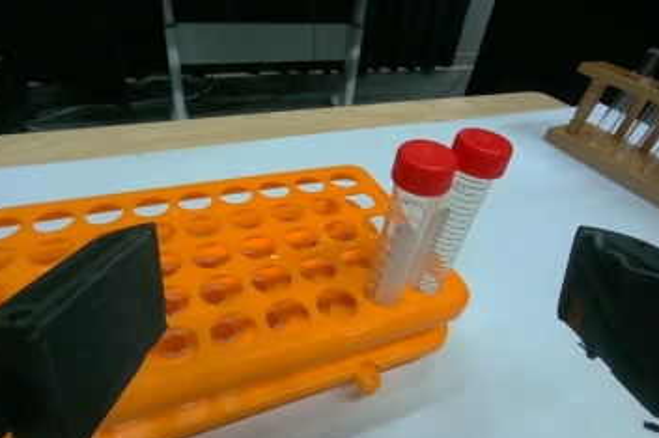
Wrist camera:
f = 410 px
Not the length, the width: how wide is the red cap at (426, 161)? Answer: 1.9 cm
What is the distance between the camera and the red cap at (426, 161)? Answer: 13.4 cm
